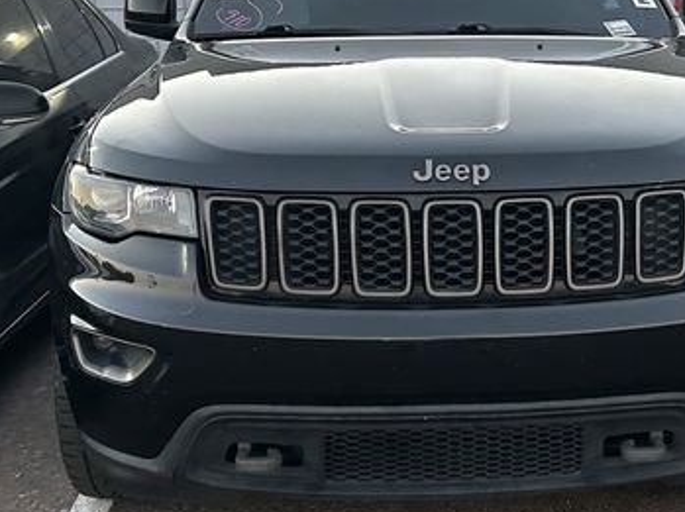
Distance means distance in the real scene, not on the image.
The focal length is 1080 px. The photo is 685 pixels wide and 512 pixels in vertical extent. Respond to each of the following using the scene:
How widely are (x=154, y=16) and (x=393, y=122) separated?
1785 mm

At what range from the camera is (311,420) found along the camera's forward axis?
2357mm

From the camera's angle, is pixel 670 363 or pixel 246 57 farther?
pixel 246 57

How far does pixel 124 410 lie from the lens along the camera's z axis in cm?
250

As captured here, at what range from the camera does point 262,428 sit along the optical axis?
2.39 meters

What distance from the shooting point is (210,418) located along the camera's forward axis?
2.41m

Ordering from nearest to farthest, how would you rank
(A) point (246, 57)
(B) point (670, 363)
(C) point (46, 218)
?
(B) point (670, 363) → (A) point (246, 57) → (C) point (46, 218)

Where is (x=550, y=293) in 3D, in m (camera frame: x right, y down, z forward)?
(0.46, 0.08, 2.35)

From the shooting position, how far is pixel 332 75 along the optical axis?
288 cm

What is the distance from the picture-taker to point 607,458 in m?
2.37

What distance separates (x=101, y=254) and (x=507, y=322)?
3.06 feet

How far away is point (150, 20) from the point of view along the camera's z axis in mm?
3995

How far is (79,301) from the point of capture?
252cm

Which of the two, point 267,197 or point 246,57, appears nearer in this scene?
point 267,197

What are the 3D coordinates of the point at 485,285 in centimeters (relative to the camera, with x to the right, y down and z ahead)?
(32, 7, 236)

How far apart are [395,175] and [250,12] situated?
1.49 metres

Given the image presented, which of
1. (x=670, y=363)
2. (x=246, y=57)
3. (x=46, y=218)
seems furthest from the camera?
(x=46, y=218)

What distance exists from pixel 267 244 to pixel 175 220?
0.22m

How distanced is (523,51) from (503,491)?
1329mm

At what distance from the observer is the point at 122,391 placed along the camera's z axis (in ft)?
8.14

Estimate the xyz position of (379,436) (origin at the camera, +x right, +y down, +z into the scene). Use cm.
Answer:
(8, 39, 236)

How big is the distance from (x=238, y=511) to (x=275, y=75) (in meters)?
1.22

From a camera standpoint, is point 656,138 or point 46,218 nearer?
point 656,138
